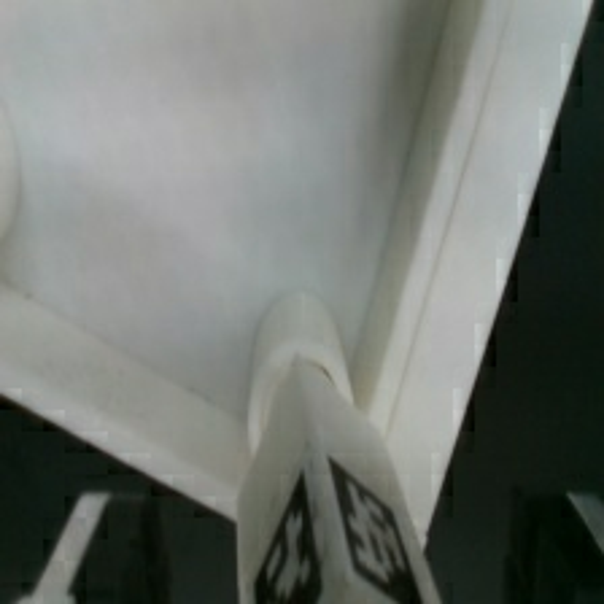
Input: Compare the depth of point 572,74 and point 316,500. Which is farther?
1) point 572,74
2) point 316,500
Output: 1)
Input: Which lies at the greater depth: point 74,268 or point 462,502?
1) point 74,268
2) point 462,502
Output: 2)
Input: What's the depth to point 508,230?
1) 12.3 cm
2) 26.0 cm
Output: 1)
